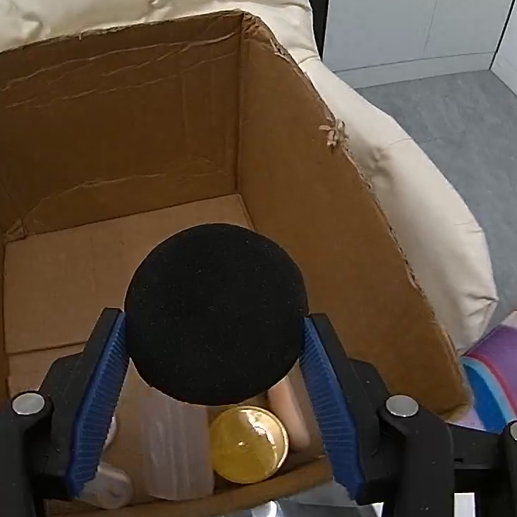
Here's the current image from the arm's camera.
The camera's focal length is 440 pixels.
Q1. What's the actual width across the black round sponge at [214, 301]? Use a full sentence.
A1. The width of the black round sponge at [214, 301] is 2.0 in.

